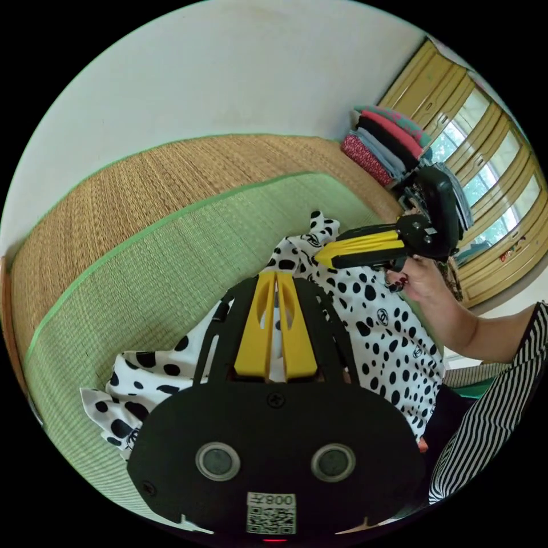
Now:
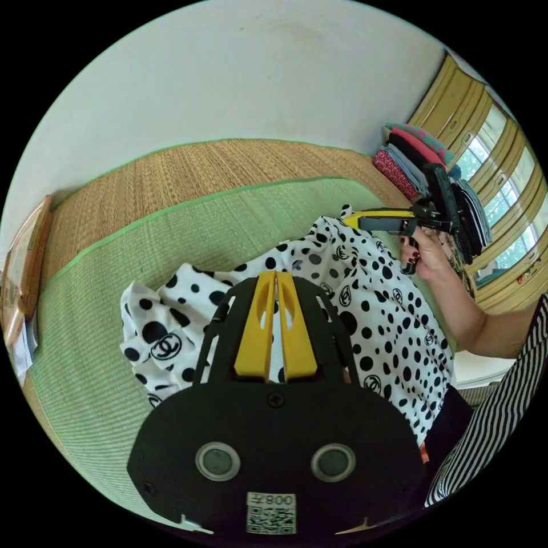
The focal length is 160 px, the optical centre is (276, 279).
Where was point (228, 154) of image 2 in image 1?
[165, 165]
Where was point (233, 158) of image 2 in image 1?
[171, 169]
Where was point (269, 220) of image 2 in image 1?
[215, 256]
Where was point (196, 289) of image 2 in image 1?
[141, 385]
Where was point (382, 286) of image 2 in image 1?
[365, 312]
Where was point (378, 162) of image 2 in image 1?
[347, 148]
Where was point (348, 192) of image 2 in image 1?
[317, 190]
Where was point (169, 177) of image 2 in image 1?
[96, 214]
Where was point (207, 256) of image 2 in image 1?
[144, 329]
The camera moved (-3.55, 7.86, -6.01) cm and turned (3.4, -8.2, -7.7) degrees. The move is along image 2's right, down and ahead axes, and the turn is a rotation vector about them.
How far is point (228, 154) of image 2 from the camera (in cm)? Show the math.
In image 1: (165, 165)
Lens distortion: too large to triangulate
Estimated depth: about 33.3 cm
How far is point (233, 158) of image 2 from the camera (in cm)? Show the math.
In image 1: (171, 169)
Lens distortion: too large to triangulate
Estimated depth: about 33.1 cm
